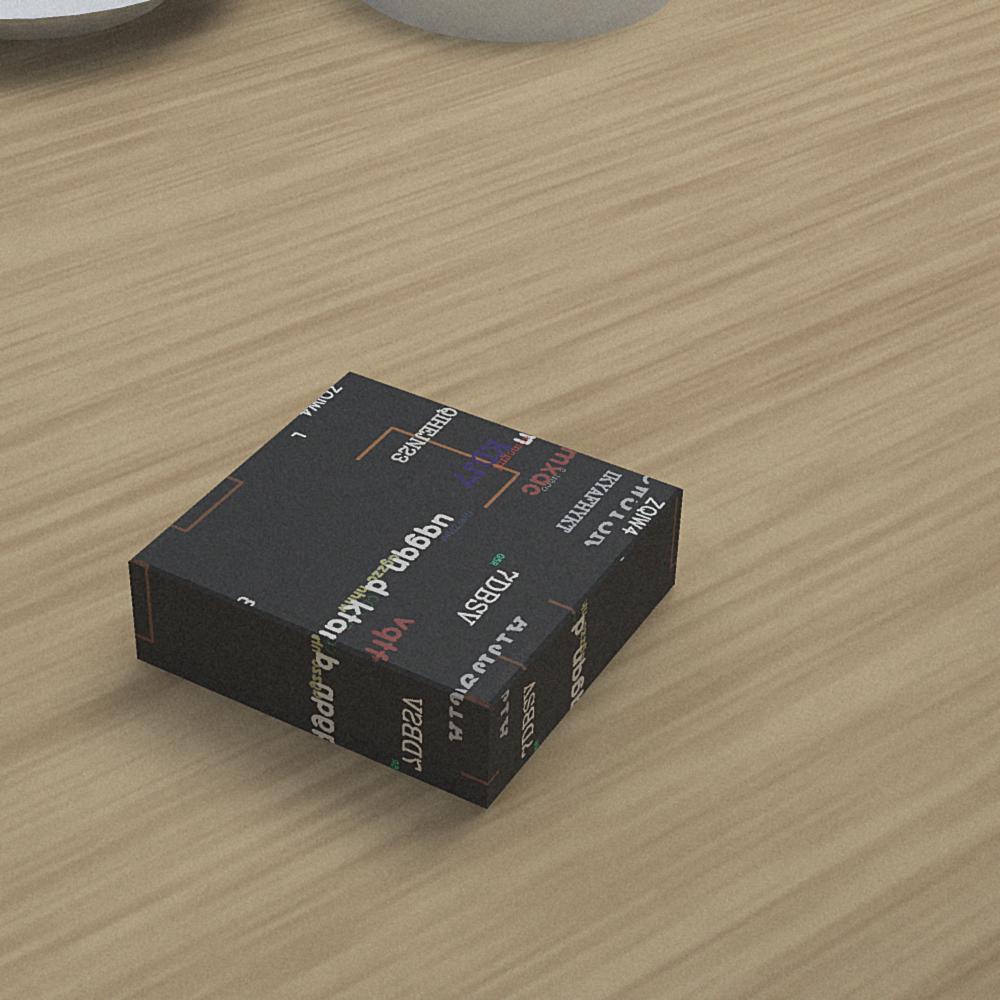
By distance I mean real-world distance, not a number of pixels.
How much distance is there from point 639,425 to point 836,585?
0.071 m

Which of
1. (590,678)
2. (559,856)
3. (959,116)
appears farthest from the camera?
(959,116)

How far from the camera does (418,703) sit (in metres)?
0.427

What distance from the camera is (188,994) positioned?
39.6 cm

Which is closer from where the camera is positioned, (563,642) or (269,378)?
(563,642)

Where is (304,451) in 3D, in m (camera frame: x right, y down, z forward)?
(-0.041, -0.010, 0.480)

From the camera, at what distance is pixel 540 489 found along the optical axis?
0.471 metres

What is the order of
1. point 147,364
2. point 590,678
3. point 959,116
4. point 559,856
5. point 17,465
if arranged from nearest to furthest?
1. point 559,856
2. point 590,678
3. point 17,465
4. point 147,364
5. point 959,116

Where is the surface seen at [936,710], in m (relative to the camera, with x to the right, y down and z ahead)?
(0.088, 0.043, 0.460)

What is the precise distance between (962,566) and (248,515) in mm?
157

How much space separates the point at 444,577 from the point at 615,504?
0.043 metres

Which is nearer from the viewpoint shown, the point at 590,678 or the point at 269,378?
the point at 590,678

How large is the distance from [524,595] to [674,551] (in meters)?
0.050

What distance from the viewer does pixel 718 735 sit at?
452 millimetres

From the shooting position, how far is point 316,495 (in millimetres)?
467

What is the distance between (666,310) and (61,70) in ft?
0.703

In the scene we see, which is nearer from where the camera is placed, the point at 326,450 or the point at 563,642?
the point at 563,642

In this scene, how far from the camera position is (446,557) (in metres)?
0.452

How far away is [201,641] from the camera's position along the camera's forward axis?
1.480 feet

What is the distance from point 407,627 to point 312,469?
5.5 cm

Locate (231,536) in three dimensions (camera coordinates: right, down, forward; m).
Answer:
(-0.054, 0.007, 0.456)

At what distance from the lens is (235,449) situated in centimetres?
52.6

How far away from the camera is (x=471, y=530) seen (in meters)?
0.459
